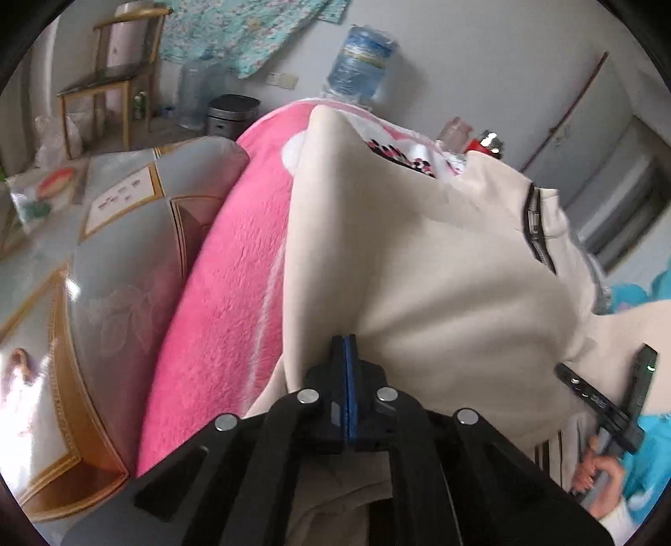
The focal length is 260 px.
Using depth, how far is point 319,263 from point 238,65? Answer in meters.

Around 1.534 m.

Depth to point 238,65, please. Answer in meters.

Around 0.984 m.

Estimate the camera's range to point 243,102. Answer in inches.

Around 41.2 in.

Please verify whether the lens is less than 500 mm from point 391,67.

No.

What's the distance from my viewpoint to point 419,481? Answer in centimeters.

Around 4.4 cm.

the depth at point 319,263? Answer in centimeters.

Around 12.3 cm.

